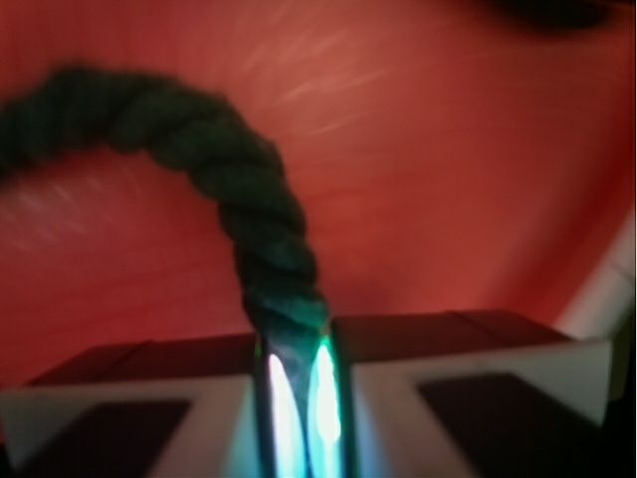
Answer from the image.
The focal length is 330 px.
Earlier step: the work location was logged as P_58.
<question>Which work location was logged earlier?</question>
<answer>The logged work location was P_58.</answer>
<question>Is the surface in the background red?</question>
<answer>Yes, the background surface is red.</answer>
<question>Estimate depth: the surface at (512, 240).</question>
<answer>Approximately 9.0cm.</answer>
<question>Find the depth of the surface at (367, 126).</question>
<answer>Approximately 7.5cm.</answer>
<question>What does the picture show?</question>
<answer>A dark green twisted rope curves over a blurry red surface, with its lower end between two gripper fingers and bright bluish-green light near it.</answer>
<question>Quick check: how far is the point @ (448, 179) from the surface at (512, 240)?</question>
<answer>Approximately 2.8cm.</answer>
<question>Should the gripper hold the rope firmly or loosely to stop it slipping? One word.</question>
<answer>Firmly</answer>
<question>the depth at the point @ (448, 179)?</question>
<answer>Approximately 8.2cm.</answer>
